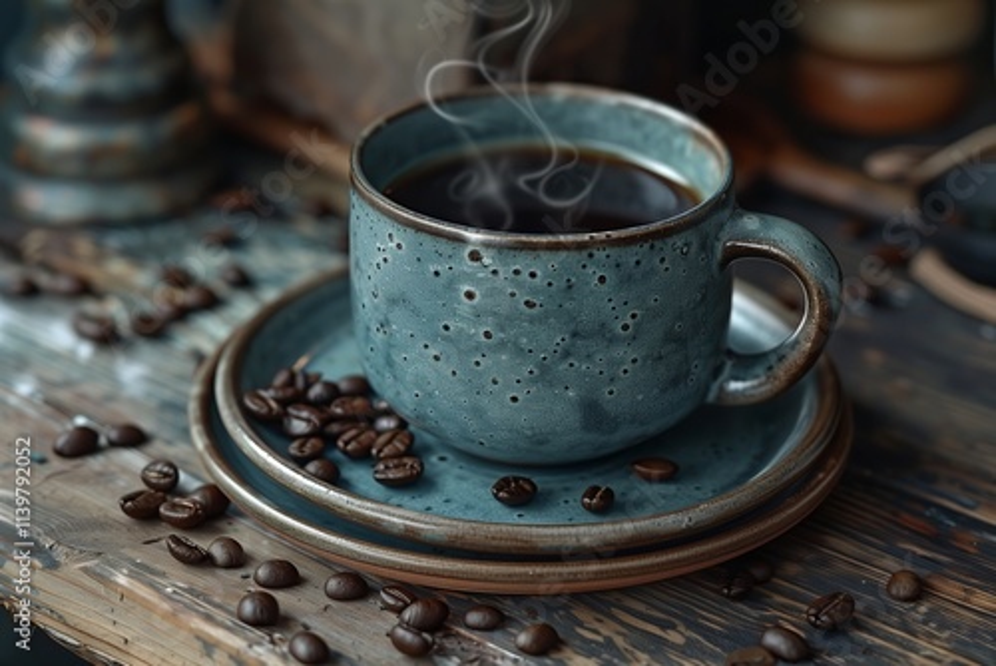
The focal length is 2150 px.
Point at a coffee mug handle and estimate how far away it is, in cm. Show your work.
Location: (815, 312)
Edges: (767, 397), (789, 222)
Size in pixels = sqrt((789 - 767)**2 + (397 - 222)**2) = 176 px
Physical size ~ 4.1 cm
Distance = focal length * physical size / size in pixels = 2150 * 4.1 / 176 = 50.1 cm
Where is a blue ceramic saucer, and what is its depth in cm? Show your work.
Location: (556, 511)
Edges: (222, 421), (807, 469)
Size in pixels = sqrt((807 - 222)**2 + (469 - 421)**2) = 587 px
Physical size ~ 14.2 cm
Distance = focal length * physical size / size in pixels = 2150 * 14.2 / 587 = 52.0 cm
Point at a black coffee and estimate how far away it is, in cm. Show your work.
Location: (540, 190)
Edges: (385, 190), (700, 198)
Size in pixels = sqrt((700 - 385)**2 + (198 - 190)**2) = 315 px
Physical size ~ 8.1 cm
Distance = focal length * physical size / size in pixels = 2150 * 8.1 / 315 = 55.3 cm
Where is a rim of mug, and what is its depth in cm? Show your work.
Location: (544, 238)
Edges: (349, 178), (732, 170)
Size in pixels = sqrt((732 - 349)**2 + (178 - 170)**2) = 383 px
Physical size ~ 8.7 cm
Distance = focal length * physical size / size in pixels = 2150 * 8.7 / 383 = 48.8 cm
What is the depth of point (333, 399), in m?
0.543
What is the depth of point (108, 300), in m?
0.638
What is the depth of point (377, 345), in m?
0.513
